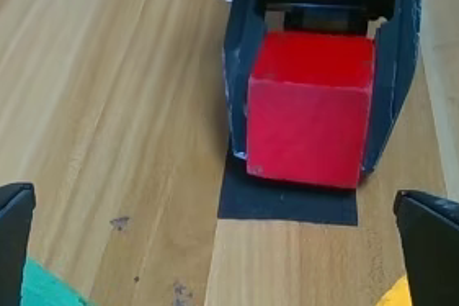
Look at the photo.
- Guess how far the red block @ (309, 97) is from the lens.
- 209 millimetres
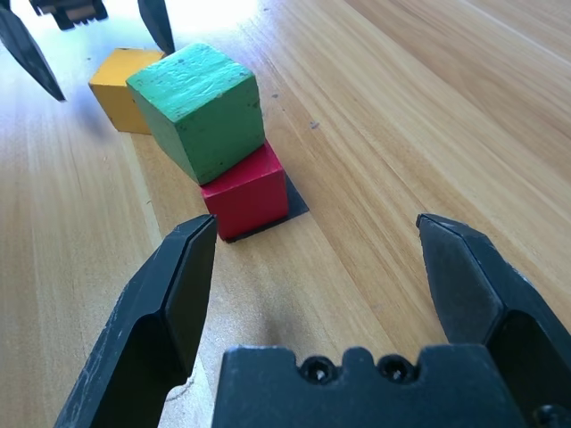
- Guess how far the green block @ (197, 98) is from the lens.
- 134 millimetres
